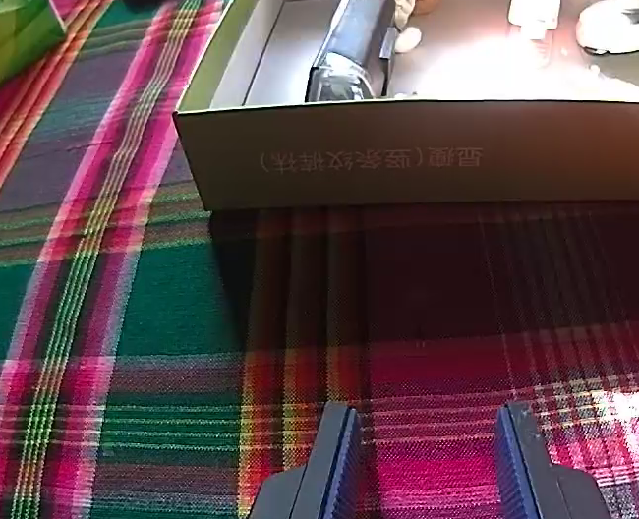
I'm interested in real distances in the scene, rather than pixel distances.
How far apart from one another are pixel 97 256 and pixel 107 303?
0.021 meters

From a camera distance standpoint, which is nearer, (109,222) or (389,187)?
(389,187)

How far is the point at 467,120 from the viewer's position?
14.5 cm

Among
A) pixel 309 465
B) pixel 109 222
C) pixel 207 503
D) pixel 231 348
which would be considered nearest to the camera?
pixel 309 465

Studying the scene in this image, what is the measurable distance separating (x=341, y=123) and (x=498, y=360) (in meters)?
0.070

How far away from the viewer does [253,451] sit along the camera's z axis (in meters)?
0.131

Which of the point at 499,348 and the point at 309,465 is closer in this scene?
the point at 309,465

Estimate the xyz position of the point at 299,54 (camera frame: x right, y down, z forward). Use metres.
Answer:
(-0.010, -0.082, 0.234)

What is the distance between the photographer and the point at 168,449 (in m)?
0.134

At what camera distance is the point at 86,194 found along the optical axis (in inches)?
7.92

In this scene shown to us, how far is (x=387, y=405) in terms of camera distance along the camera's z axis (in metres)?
0.132

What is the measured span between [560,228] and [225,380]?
98 mm

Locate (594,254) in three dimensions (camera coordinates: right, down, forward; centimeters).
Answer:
(7.3, -0.2, 15.0)

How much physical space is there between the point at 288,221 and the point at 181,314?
0.041 m

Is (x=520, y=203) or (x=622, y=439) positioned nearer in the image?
(x=622, y=439)

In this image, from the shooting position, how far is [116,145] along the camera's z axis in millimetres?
216

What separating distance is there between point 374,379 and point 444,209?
0.057 metres

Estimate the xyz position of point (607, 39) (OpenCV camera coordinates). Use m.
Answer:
(0.105, -0.084, 0.198)

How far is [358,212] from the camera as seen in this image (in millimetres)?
172

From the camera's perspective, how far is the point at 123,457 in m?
0.134

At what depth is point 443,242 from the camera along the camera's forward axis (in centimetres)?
16.1

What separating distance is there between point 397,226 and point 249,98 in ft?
0.280

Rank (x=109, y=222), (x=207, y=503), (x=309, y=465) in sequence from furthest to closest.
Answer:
(x=109, y=222) > (x=207, y=503) > (x=309, y=465)
